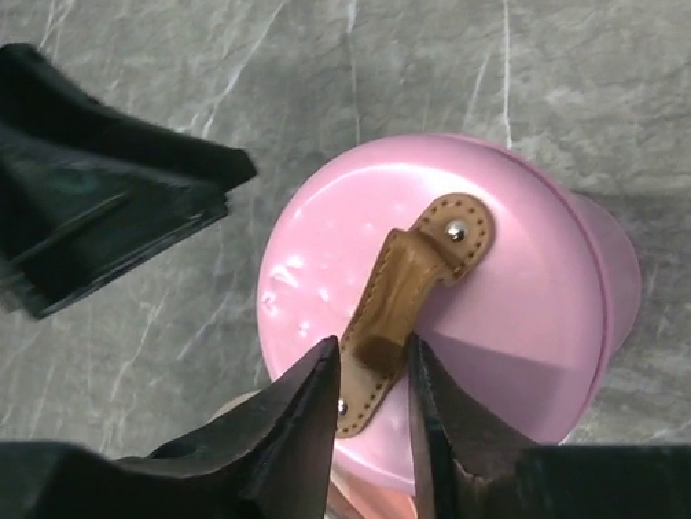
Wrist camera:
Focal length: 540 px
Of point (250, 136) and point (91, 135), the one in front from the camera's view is point (91, 135).
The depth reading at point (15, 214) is 21.2 centimetres.
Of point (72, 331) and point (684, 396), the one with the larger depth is point (72, 331).
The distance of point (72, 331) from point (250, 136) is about 28.1 centimetres.
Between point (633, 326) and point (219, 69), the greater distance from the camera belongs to point (219, 69).
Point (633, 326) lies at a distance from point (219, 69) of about 33.4 centimetres.
